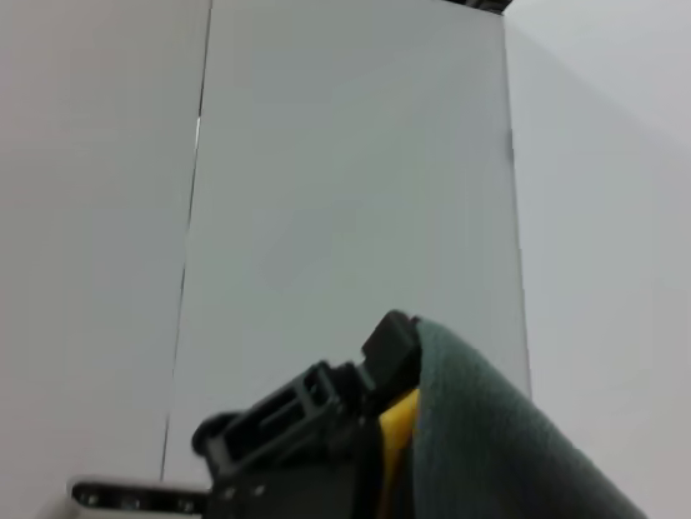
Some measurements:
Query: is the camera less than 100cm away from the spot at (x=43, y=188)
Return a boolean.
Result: true
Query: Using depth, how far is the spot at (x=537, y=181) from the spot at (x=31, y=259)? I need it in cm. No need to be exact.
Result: 54cm
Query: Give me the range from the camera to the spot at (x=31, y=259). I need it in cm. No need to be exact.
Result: 68cm
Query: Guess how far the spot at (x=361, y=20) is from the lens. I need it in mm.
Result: 891mm
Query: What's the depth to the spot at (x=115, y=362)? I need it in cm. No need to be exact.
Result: 68cm
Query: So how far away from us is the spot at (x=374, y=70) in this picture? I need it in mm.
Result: 876mm
